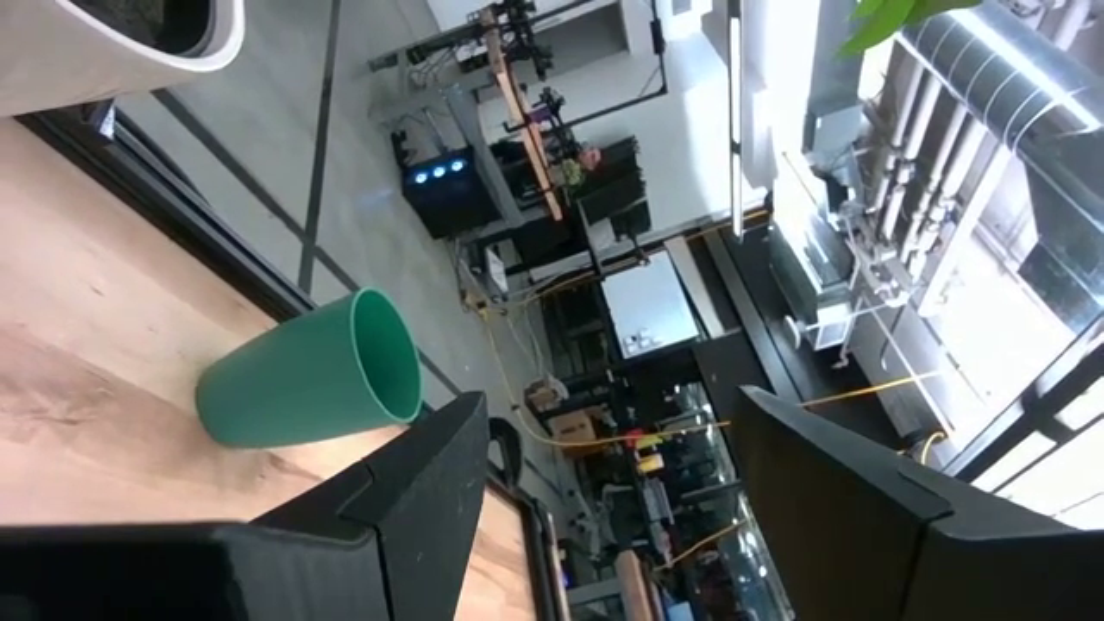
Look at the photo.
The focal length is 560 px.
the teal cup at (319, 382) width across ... 6.5 centimetres
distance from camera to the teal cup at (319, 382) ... 28.3 centimetres
